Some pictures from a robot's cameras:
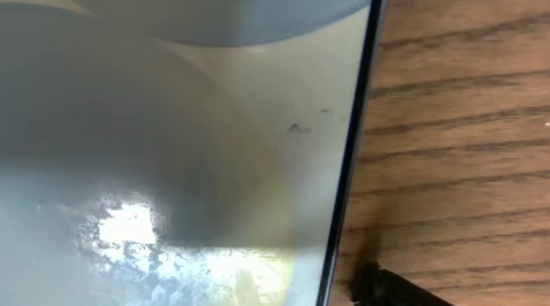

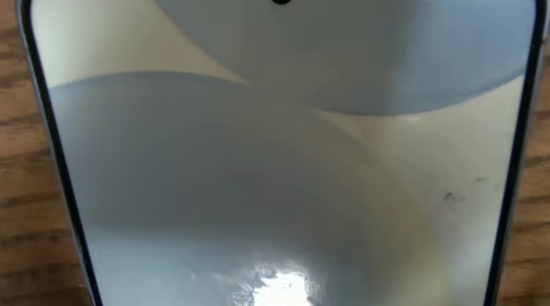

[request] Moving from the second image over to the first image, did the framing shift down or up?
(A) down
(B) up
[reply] A
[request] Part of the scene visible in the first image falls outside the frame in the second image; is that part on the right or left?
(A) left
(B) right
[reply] B
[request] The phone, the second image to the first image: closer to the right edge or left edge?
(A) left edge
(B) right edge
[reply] A
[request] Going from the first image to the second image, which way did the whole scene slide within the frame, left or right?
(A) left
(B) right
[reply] B
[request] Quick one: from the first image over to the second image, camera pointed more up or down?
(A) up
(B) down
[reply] A
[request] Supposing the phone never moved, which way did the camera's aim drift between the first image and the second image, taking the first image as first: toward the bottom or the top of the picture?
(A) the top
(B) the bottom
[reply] A
